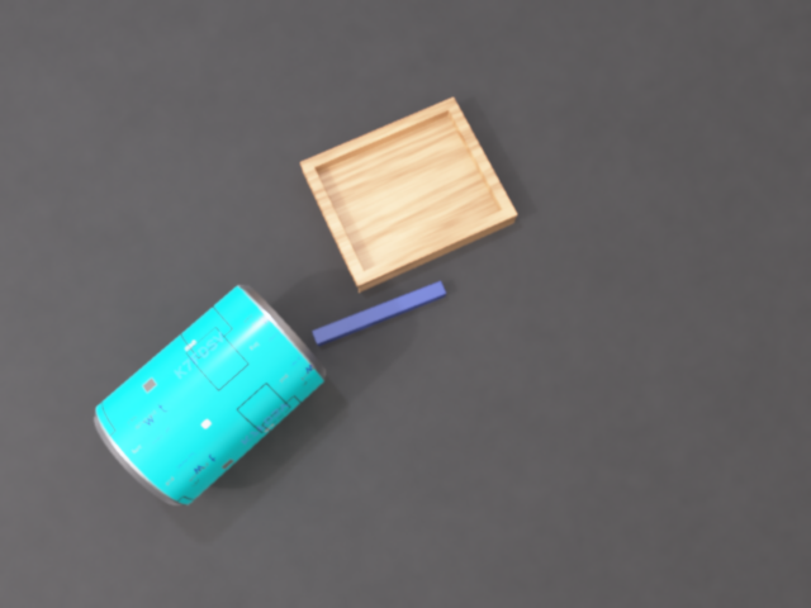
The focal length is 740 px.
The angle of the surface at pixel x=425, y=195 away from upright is 90°.
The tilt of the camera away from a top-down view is 15°.
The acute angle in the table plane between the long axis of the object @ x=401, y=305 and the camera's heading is 69°.
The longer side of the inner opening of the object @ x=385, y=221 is 9.7 cm.
